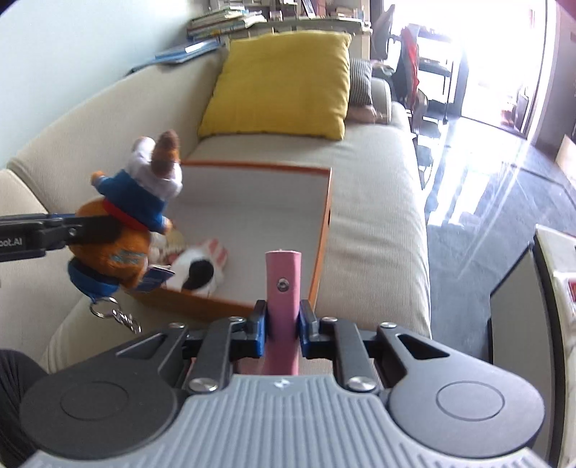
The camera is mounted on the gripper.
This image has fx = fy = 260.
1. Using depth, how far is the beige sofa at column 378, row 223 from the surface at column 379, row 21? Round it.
Around 129 cm
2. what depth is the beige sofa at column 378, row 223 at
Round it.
Around 47 cm
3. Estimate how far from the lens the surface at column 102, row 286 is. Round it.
Around 17 cm
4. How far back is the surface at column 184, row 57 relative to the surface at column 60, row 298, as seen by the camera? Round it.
Around 27 cm
